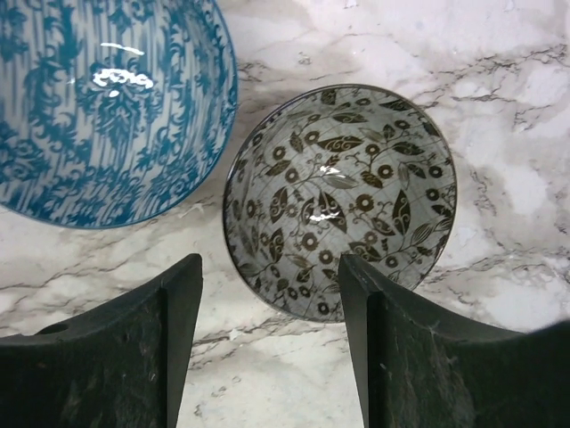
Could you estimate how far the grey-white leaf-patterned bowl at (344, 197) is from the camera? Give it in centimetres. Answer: 21.5 centimetres
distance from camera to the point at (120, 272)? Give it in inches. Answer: 8.3 inches
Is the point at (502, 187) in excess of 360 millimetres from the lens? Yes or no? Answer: no
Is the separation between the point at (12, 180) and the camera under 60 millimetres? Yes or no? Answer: no
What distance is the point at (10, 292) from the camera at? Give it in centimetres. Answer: 20.0 centimetres
